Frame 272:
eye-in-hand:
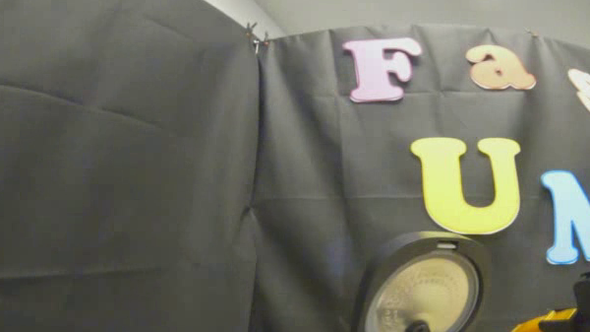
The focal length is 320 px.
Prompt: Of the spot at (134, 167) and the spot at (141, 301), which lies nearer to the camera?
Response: The spot at (141, 301).

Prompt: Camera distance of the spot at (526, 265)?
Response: 72.1 cm.

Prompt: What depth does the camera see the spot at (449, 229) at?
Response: 83.5 cm.

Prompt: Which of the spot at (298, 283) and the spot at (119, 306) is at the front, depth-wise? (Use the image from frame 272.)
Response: The spot at (119, 306).

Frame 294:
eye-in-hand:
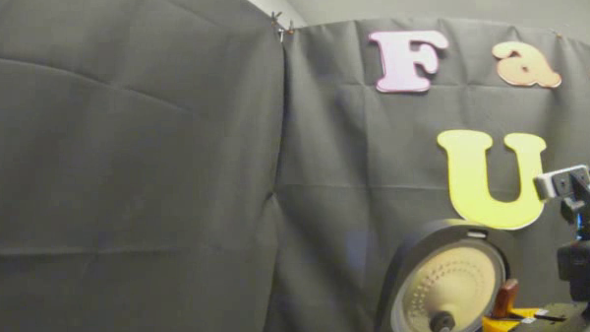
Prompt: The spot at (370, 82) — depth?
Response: 113.1 cm.

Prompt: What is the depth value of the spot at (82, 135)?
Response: 52.8 cm.

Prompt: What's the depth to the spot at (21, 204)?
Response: 39.2 cm.

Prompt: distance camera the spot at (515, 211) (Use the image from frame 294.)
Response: 74.9 cm.

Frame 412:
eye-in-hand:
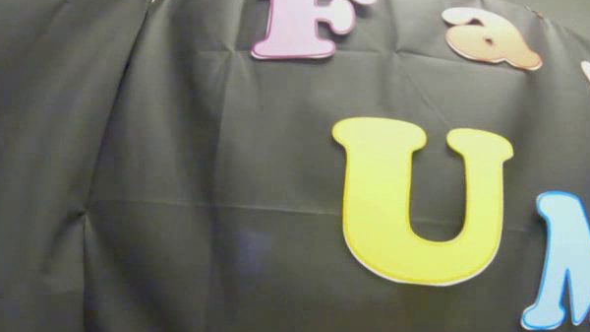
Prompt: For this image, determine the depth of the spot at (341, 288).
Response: 51.7 cm.

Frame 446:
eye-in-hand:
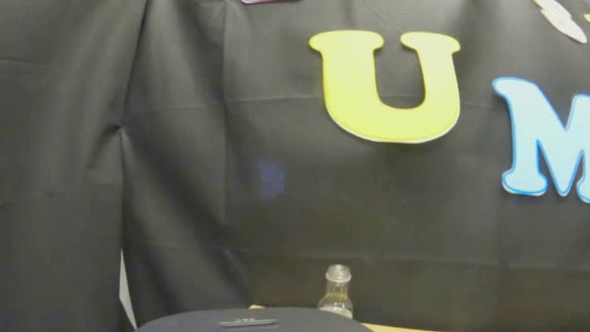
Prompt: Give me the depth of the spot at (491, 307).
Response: 57.8 cm.

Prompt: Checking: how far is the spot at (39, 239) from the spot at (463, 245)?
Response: 98.4 cm.

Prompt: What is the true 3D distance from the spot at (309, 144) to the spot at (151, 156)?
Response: 43.6 cm.

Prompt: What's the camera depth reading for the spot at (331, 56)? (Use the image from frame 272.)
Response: 125.1 cm.

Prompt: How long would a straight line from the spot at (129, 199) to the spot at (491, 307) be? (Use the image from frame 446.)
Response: 101.4 cm.

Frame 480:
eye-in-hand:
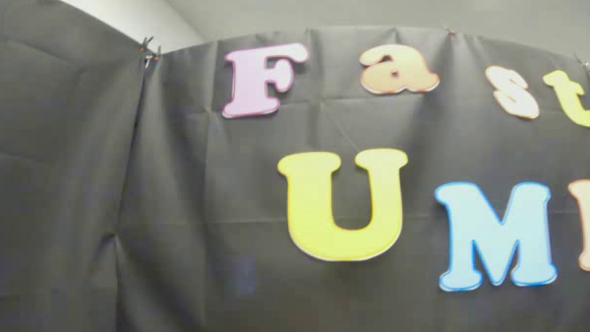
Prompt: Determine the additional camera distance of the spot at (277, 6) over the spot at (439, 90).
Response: 160.4 cm.

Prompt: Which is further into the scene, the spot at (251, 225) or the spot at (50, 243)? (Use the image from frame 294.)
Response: The spot at (251, 225).

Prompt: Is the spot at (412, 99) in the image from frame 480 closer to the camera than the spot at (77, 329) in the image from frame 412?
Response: No.

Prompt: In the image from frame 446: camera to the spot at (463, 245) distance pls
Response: 61.4 cm.

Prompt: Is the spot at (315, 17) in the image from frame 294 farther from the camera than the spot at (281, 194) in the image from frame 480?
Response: Yes.

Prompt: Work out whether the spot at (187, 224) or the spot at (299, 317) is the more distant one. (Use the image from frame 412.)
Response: The spot at (187, 224).

